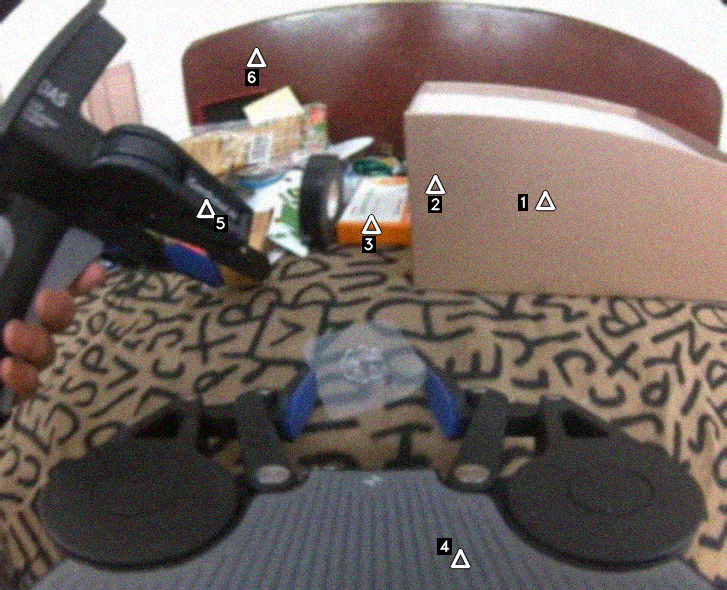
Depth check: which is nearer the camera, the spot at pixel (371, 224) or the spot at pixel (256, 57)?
the spot at pixel (371, 224)
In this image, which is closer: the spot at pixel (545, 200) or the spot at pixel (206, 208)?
the spot at pixel (206, 208)
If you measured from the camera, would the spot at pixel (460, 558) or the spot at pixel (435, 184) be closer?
the spot at pixel (460, 558)
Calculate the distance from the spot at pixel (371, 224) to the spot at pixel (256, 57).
13.2 in
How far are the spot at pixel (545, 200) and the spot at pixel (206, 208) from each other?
6.9 in
